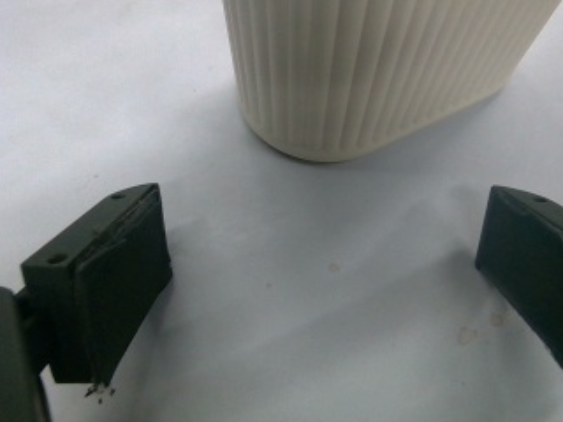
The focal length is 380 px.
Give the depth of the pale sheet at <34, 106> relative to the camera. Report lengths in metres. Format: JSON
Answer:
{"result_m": 0.131}
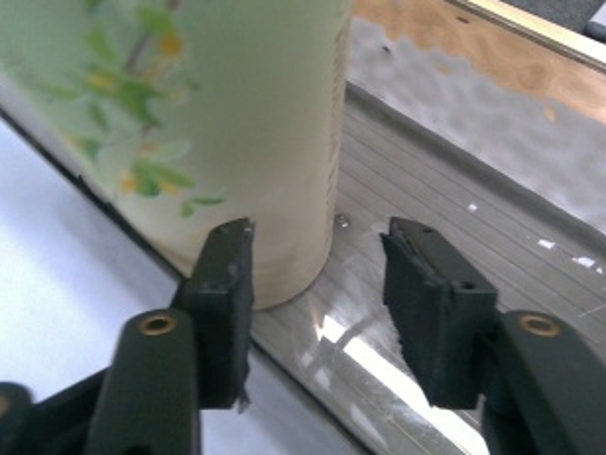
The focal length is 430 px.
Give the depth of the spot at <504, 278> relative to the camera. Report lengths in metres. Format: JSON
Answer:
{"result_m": 0.200}
